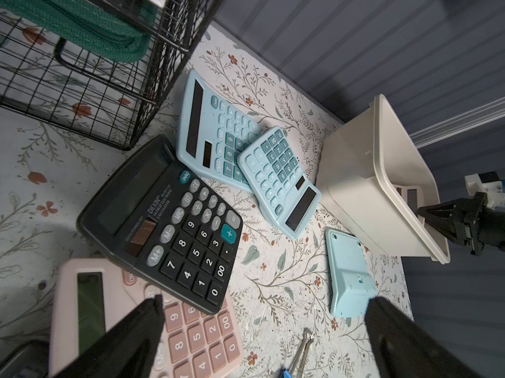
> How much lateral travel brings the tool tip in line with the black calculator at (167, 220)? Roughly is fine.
Centering the tool tip on the black calculator at (167, 220) calls for a sideways translation of 9 cm left.
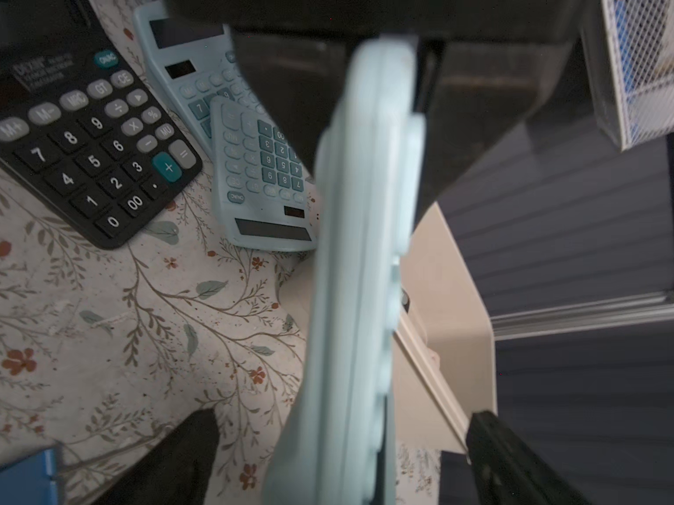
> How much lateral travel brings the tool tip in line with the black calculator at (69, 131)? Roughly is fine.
Centering the tool tip on the black calculator at (69, 131) calls for a sideways translation of 18 cm left.
